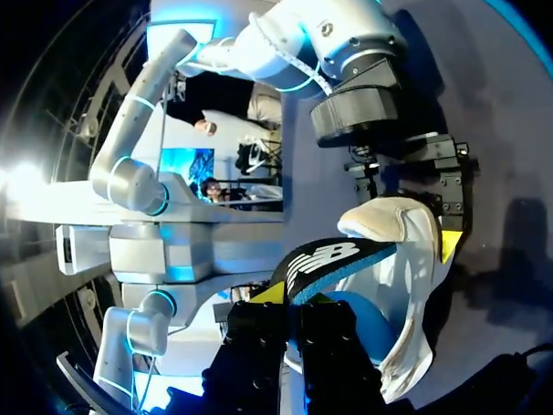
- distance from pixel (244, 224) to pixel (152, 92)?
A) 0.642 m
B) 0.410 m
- A)
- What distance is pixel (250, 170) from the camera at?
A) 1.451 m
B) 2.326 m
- B)
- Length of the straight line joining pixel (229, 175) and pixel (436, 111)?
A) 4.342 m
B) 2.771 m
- B)
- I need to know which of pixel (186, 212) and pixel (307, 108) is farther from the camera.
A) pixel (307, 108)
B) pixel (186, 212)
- B)
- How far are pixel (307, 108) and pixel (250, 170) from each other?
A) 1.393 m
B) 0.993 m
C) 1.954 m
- C)
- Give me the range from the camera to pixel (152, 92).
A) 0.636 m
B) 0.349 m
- B)
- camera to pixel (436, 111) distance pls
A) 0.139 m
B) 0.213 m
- A)
